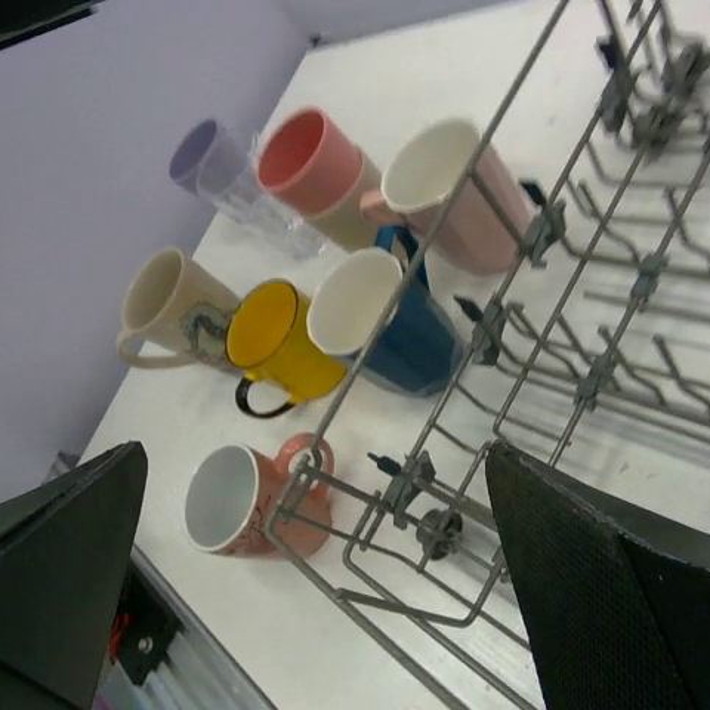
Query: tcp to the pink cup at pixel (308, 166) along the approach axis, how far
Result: 32.4 centimetres
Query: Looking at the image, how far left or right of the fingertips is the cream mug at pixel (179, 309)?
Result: 12.6 centimetres left
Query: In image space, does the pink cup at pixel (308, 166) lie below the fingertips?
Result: no
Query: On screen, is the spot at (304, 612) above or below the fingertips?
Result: below
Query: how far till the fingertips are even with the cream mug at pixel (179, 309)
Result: 29.8 centimetres
